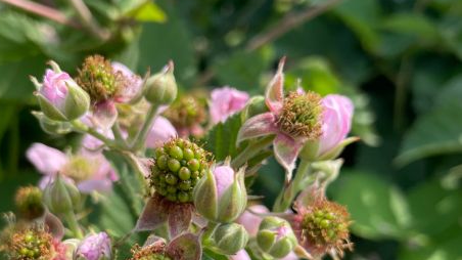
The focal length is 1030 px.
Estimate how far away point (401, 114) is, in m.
0.399
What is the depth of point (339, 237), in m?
0.227
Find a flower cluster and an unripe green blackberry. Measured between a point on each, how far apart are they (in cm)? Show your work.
Flower cluster: at (175, 227), depth ≈ 21.1 cm
Unripe green blackberry: at (178, 169), depth ≈ 20.8 cm
Gap in the image plane ≈ 1.2 cm
Depth gap = 21.1 − 20.8 = 0.3 cm
Straight-line distance = √(gap in the image plane² + depth gap²) = √(1.2² + 0.3²) = 1.2 cm
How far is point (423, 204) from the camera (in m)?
0.372
